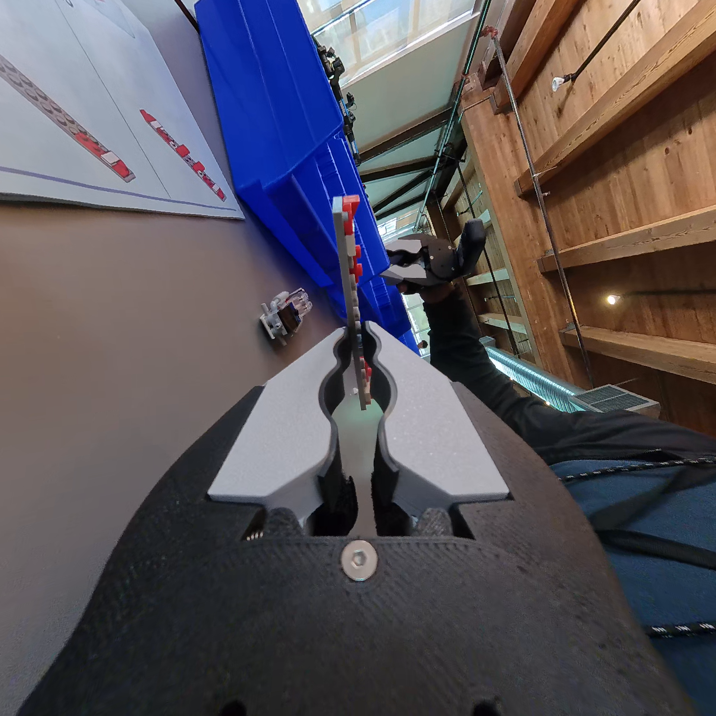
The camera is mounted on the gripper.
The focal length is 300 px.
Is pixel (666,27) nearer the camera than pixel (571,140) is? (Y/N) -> Y
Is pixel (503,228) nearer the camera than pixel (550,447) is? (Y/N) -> N
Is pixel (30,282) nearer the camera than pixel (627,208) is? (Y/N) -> Y
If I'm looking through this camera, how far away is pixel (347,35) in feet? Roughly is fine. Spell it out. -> Ten feet
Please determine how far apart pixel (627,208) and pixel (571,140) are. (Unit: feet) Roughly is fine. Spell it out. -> Three feet
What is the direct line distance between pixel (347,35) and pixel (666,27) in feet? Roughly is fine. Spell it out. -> Nine feet
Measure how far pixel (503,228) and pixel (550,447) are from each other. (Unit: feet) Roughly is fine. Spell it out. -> Seventeen feet
